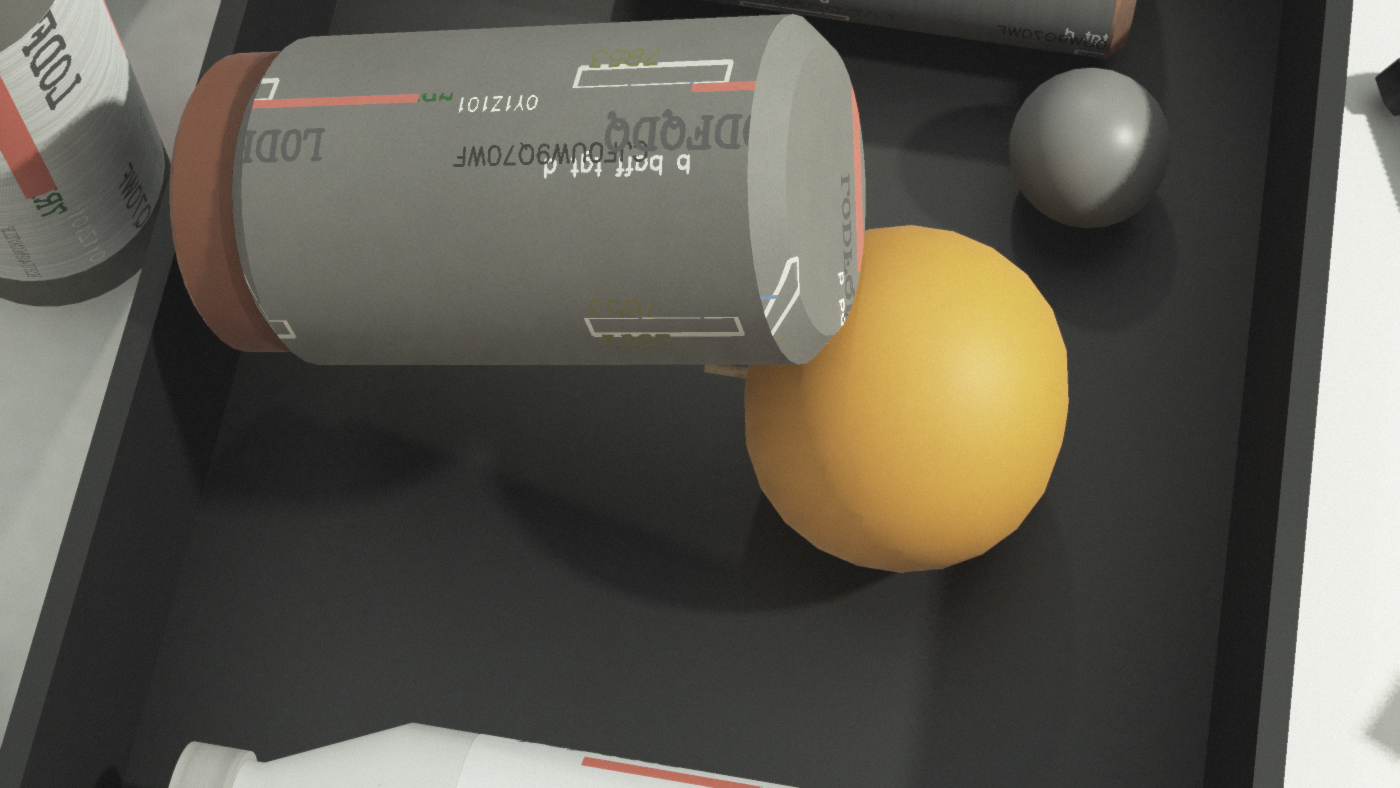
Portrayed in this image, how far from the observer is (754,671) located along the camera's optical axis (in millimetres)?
609

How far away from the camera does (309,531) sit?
0.624 metres

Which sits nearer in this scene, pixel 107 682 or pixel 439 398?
pixel 107 682

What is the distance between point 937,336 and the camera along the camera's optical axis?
55.6cm

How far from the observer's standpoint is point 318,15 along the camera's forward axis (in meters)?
0.668

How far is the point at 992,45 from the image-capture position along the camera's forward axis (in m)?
0.677

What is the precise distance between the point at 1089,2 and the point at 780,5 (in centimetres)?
7.9

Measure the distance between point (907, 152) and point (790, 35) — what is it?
0.482ft

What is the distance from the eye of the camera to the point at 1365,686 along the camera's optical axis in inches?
23.95

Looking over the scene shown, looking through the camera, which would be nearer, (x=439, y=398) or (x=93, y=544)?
(x=93, y=544)

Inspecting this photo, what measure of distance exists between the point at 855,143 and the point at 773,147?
0.054 meters

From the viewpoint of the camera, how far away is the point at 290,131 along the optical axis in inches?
21.15

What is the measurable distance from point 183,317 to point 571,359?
0.334 feet

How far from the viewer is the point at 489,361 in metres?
0.553

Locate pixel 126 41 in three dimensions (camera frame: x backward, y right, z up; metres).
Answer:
(-0.684, -0.153, 0.094)

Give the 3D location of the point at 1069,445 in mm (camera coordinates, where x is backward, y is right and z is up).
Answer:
(-631, 91, -13)

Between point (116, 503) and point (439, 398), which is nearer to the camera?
point (116, 503)

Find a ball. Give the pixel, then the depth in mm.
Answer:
[1089, 147], 622 mm
